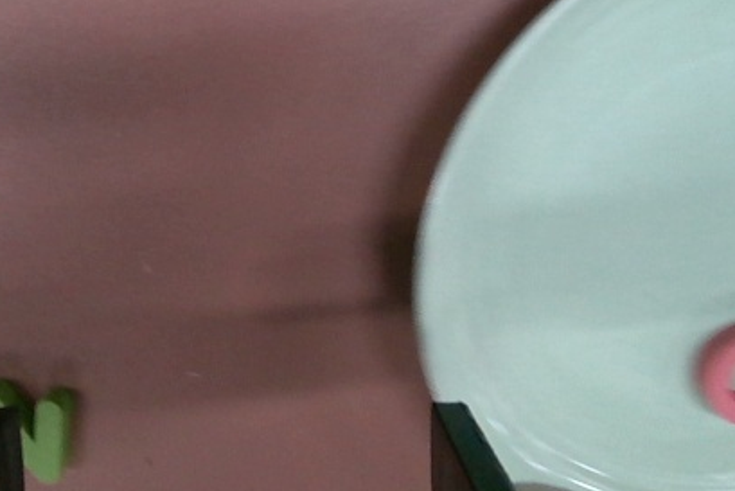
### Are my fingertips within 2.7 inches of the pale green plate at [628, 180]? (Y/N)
N

